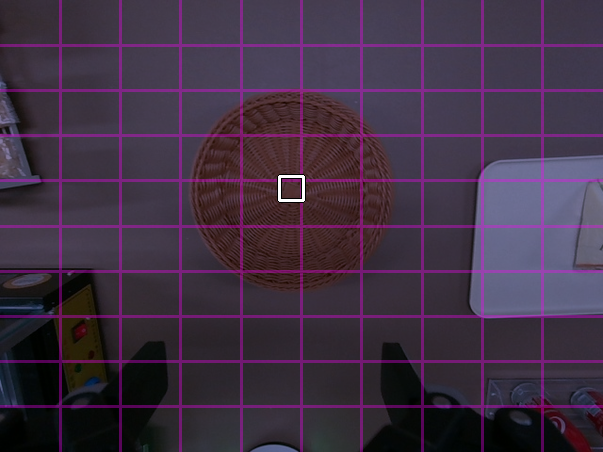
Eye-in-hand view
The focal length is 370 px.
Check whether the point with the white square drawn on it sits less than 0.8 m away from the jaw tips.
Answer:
yes
